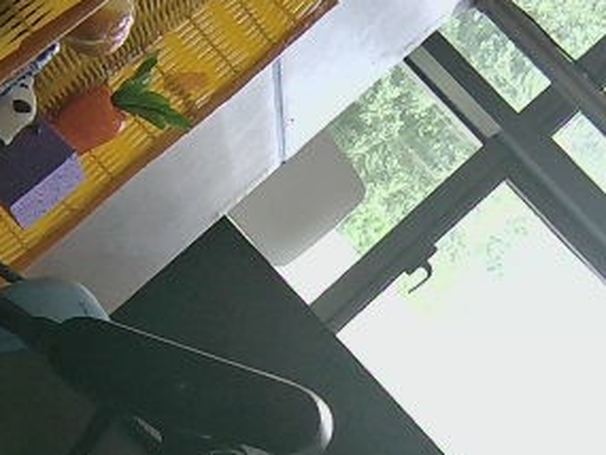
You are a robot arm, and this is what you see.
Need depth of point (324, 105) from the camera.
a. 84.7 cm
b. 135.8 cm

b

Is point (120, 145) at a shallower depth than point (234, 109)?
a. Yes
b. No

a

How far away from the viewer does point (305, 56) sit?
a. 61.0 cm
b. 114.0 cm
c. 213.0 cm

b

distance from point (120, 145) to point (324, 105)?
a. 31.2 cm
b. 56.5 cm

b

